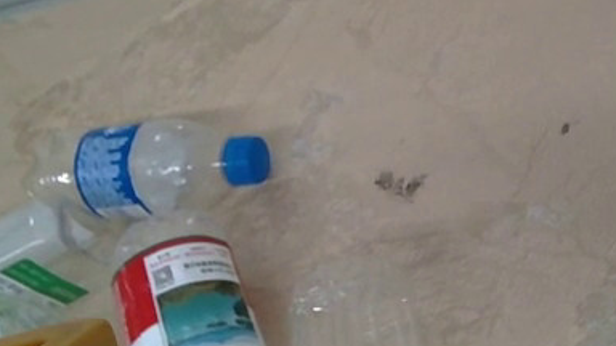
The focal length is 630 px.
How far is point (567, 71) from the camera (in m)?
0.381
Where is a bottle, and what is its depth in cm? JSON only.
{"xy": [162, 165], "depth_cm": 37.8}
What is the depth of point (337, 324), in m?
0.330
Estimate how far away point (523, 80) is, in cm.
38.7
